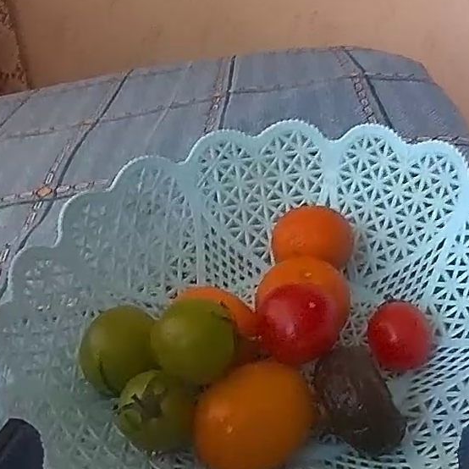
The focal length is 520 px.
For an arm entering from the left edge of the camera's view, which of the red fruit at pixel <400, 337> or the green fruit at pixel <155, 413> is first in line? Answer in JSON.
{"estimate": "the green fruit"}
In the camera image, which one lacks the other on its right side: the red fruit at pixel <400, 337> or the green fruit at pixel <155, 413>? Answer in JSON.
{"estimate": "the red fruit"}
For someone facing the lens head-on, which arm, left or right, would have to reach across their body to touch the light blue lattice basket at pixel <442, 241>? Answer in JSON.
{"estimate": "right"}
